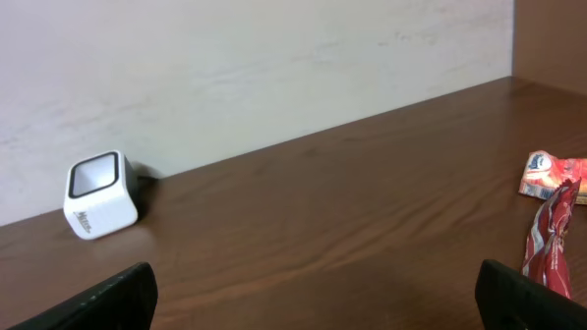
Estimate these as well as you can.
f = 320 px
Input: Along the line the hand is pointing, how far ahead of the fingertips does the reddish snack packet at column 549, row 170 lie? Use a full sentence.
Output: Moving straight along its axis, the tool tip reaches the level of the reddish snack packet at column 549, row 170 after 8.7 inches.
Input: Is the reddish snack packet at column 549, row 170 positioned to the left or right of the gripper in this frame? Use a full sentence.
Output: The lateral correction needed for the reddish snack packet at column 549, row 170 is to the right.
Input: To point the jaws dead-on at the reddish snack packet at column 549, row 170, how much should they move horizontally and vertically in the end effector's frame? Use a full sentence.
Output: To center the reddish snack packet at column 549, row 170 on the tool axis, the gripper moves 9.4 inches right and 2.2 inches down.
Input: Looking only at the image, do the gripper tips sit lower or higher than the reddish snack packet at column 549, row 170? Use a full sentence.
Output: In the image, the gripper tips appear lower than the reddish snack packet at column 549, row 170.
